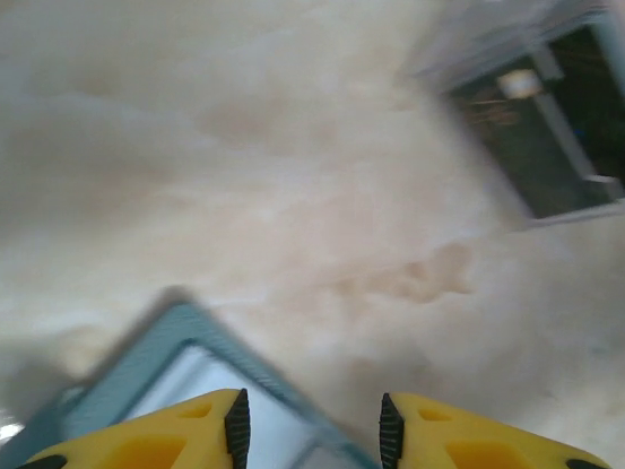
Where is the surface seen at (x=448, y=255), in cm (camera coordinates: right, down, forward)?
(6.3, 1.0, 20.6)

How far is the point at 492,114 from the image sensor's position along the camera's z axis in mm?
176

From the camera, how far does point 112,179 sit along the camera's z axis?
13.3 centimetres

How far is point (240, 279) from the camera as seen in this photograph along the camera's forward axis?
15.8cm

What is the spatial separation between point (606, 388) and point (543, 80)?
0.247m

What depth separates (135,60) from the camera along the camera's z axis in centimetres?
13.2

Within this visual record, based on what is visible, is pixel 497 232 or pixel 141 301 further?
pixel 497 232

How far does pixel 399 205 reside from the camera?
7.38 inches

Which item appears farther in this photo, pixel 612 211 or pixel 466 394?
pixel 466 394

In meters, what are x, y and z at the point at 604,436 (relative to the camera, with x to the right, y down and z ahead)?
(0.208, 0.144, 0.309)

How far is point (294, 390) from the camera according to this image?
17.5 cm

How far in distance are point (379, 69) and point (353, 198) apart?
0.165 feet

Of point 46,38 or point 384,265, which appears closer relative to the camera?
point 46,38

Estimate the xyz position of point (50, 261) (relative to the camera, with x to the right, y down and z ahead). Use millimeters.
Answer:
(-76, 8, 128)

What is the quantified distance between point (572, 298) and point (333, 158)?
0.609ft

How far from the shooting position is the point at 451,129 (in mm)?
194

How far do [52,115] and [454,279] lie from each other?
17.4 centimetres

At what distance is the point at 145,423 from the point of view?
0.073m

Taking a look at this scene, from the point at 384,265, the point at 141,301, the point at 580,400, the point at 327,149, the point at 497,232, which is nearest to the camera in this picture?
the point at 141,301

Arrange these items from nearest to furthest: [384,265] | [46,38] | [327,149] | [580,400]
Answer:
[46,38], [327,149], [384,265], [580,400]

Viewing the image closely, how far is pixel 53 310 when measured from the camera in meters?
0.130

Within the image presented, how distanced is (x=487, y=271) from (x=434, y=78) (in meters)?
0.098

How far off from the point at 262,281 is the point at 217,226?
0.088 ft
